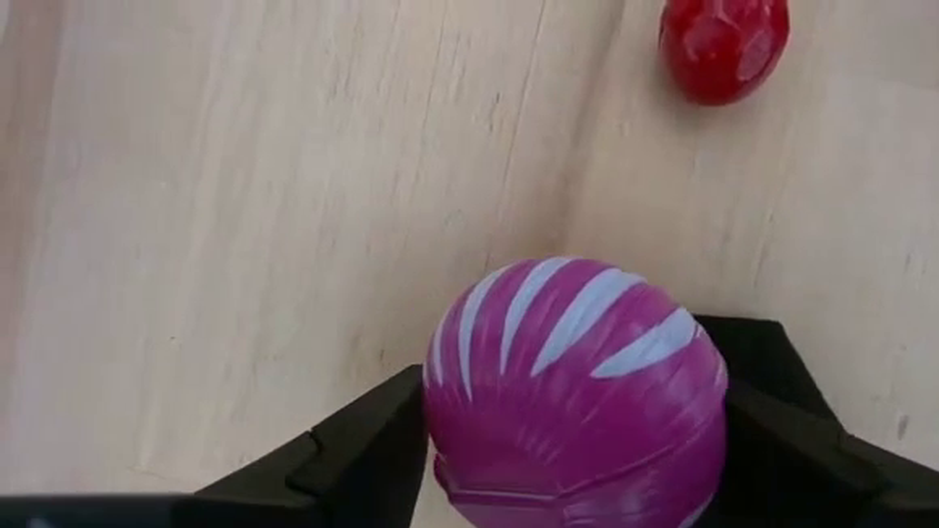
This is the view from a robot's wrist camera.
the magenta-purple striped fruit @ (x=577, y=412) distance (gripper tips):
3.2cm
